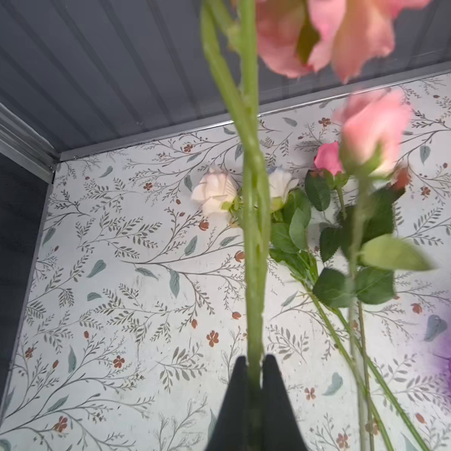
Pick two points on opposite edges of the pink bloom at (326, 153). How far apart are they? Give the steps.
Actual size ≈ 3.8 cm
Edge pixels: (324, 144), (330, 172)
Size in pixels = √((330 - 324)² + (172 - 144)²) = 29 px
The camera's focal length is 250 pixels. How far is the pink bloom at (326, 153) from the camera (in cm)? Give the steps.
Distance from the camera = focal length · actual size / size in pixels = 250 · 3.8 / 29 = 32.8 cm
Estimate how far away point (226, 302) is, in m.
0.338
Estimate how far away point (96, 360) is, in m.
0.335
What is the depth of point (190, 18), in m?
0.351
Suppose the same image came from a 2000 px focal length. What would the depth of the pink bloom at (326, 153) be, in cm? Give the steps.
Distance from the camera = focal length · actual size / size in pixels = 2000 · 3.8 / 29 = 262.1 cm
